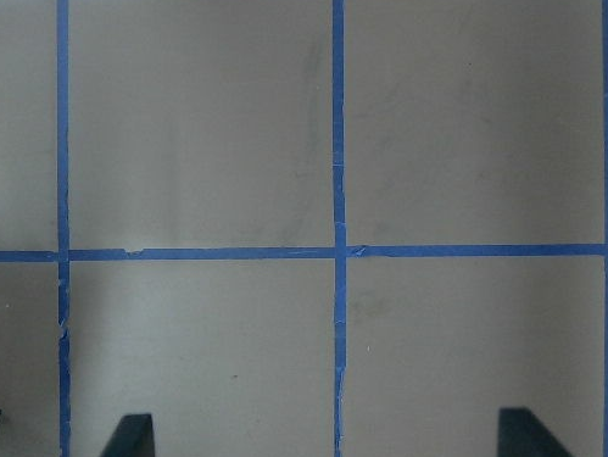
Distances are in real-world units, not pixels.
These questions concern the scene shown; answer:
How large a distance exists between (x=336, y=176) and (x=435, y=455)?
0.259m

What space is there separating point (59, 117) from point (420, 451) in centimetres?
43.0

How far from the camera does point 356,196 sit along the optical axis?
0.494 metres

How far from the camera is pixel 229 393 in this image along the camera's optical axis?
1.623 feet

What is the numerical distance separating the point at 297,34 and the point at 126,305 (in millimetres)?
279

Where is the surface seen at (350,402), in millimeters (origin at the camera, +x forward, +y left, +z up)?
(499, -40, -152)

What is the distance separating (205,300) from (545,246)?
0.299 meters

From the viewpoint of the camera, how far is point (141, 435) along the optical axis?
133 mm

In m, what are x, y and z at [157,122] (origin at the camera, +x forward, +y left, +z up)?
(0.486, 0.127, 0.092)

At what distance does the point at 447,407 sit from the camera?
0.502m

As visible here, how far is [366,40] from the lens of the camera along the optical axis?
0.491m

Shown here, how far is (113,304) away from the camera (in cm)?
48.9

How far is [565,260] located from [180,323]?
1.114 feet

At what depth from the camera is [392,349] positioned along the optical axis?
0.499 m

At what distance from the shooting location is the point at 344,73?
491 millimetres

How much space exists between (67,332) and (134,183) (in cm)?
14.3

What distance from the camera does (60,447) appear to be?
0.490m

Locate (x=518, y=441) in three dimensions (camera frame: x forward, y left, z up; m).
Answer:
(0.136, -0.050, -0.050)
